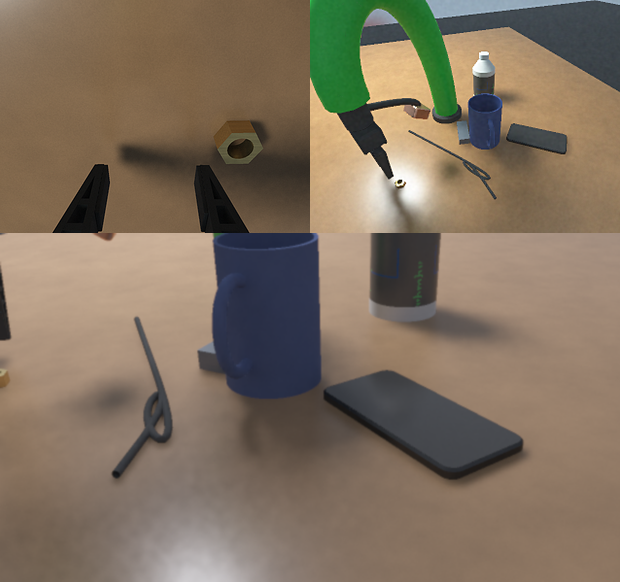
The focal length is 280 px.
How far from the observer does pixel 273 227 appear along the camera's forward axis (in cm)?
18.8

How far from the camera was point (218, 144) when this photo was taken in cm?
13.7

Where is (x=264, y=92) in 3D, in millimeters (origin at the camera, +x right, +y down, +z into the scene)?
(50, -11, 131)

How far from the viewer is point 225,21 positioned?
11.2 centimetres

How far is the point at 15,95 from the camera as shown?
0.421 ft

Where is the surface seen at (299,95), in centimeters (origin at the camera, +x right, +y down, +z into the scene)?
(6.7, -1.0, 13.2)

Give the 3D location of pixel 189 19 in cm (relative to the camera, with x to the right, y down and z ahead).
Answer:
(1.4, -3.8, 11.2)

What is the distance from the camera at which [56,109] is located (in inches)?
5.25

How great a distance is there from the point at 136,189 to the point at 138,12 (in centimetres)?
9.9

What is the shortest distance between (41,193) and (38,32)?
95mm

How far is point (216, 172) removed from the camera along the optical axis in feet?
0.520

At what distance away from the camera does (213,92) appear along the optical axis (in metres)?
0.130

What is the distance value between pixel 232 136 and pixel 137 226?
0.094 metres

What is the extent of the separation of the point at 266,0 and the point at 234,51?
0.86 inches

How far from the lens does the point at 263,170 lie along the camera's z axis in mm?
159

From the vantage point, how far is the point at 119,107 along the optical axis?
0.437 feet
